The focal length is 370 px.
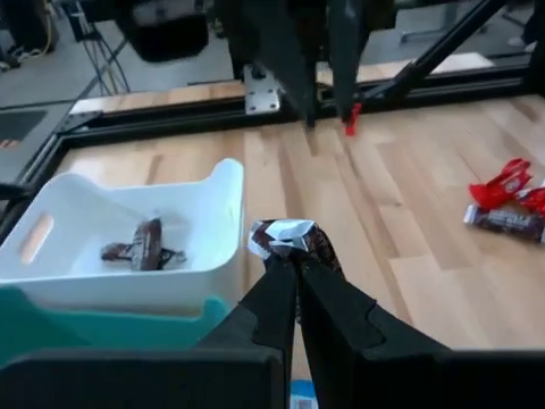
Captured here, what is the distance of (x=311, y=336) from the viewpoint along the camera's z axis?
8.7cm

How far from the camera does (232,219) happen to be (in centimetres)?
30.1

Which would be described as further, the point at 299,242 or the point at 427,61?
the point at 427,61

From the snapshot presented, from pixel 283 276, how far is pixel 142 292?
0.201 meters

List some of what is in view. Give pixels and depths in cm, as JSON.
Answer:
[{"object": "dark wrapper", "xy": [287, 238], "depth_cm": 11.3}, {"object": "white basket", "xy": [124, 289], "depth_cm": 25.9}]

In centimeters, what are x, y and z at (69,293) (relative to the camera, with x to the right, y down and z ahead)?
(-14.8, 6.5, 26.3)

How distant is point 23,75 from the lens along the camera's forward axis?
3.298m

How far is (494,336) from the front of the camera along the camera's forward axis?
286 millimetres

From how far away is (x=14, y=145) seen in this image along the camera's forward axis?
7.707 ft

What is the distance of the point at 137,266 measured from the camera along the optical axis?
33.8 cm

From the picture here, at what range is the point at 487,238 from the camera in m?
0.361

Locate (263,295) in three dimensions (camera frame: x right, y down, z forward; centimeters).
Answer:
(-0.2, 1.9, 7.8)

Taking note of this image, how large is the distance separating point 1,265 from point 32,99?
322.8 cm

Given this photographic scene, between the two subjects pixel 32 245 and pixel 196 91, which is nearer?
pixel 32 245

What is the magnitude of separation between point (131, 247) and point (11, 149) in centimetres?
251.6

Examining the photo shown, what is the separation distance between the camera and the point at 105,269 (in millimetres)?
361

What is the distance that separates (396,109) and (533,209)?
0.254 meters

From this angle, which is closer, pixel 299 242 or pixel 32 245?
pixel 299 242
